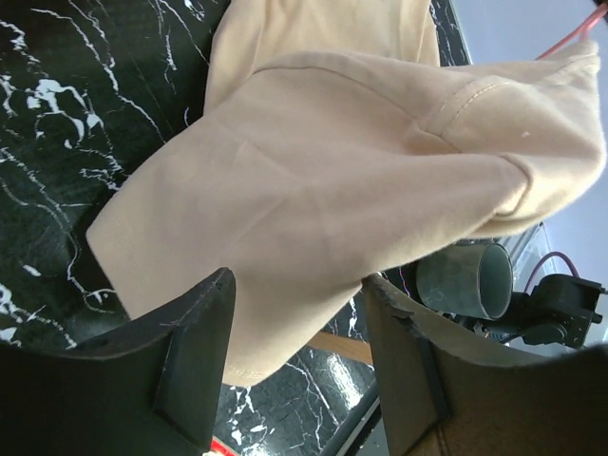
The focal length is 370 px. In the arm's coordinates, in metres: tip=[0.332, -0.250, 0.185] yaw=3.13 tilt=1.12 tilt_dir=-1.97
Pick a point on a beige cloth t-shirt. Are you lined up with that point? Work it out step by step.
Beige cloth t-shirt: pixel (345, 165)
Where the gripper would land, going straight down: (277, 278)
Gap right in the picture ≈ 0.023 m
Gap up in the picture ≈ 0.051 m
Picture right, in the arm's axes = (cos(yaw), sin(yaw)) = (cos(3.13), sin(3.13)) = (-1.000, 0.012)
Picture up, in the arm's axes = (-sin(yaw), cos(yaw)) = (-0.012, -1.000)
Move = gap right · picture right + gap up · picture up = 0.023 · (-1.000, 0.012) + 0.051 · (-0.012, -1.000) = (-0.024, -0.051) m
Goal = tip + move = (0.332, -0.250) + (-0.024, -0.051) = (0.308, -0.301) m
Distance to move = √((-0.024)² + (-0.051)²) = 0.056 m
Lined up (within 0.02 m)? 0.056 ≥ 0.02, so no
